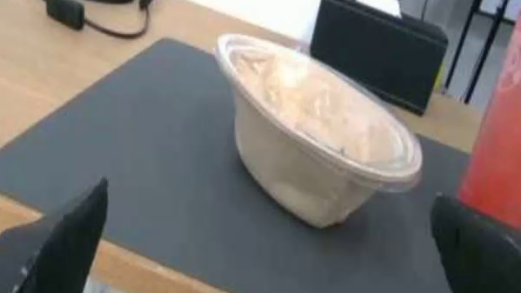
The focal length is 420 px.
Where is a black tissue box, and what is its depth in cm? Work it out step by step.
Position in the image: (390, 54)
Edges: (315, 27), (438, 74)
Span in pixels = √((438 − 315)² + (74 − 27)²) = 132 px
True span ≈ 19.5 cm
Distance = focal length × true span ÷ span in pixels = 420 × 19.5 ÷ 132 = 62.0 cm
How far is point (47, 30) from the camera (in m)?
0.507
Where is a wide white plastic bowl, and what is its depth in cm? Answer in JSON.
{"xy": [297, 161], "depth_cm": 30.1}
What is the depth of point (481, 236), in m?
0.106
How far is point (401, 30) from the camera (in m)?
0.635
